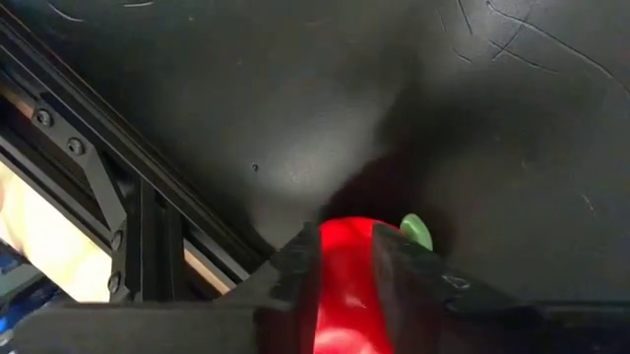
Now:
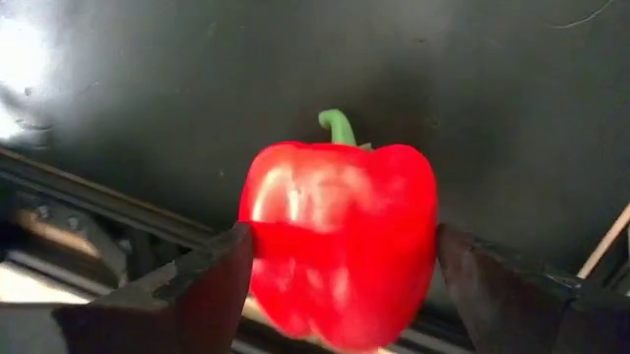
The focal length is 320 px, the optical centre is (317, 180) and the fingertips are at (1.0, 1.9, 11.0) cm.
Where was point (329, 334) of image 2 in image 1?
out of view
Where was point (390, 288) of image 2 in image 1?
out of view
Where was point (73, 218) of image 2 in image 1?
[76, 141]
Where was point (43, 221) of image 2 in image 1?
[42, 127]
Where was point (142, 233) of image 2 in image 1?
[149, 186]
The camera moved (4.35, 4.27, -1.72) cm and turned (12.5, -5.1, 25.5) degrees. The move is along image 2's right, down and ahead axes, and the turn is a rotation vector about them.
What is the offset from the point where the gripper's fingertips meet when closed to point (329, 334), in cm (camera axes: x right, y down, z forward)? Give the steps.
In image 1: out of view, so can't triangulate
Estimated depth: about 10.3 cm
Right of the camera = (x - centre x) * depth / focal length = (329 - 317) * 10.3 / 320 = 0.4 cm
Down from the camera = (y - centre y) * depth / focal length = (334 - 180) * 10.3 / 320 = 5.0 cm
From the fingertips = (right, down, depth) - fingertips = (0.4, 5.0, 10.3) - (1.0, 1.9, 11.0) = (-0.6, 3.1, -0.7) cm
Is that point where the fingertips would close? no
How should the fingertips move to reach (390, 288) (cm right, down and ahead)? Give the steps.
In image 1: out of view, so can't triangulate
Estimated depth: about 10.0 cm
Right of the camera = (x - centre x) * depth / focal length = (390 - 317) * 10.0 / 320 = 2.3 cm
Down from the camera = (y - centre y) * depth / focal length = (288 - 180) * 10.0 / 320 = 3.4 cm
From the fingertips = (right, down, depth) - fingertips = (2.3, 3.4, 10.0) - (1.0, 1.9, 11.0) = (1.3, 1.5, -1.0) cm
Is that point where the fingertips would close? maybe
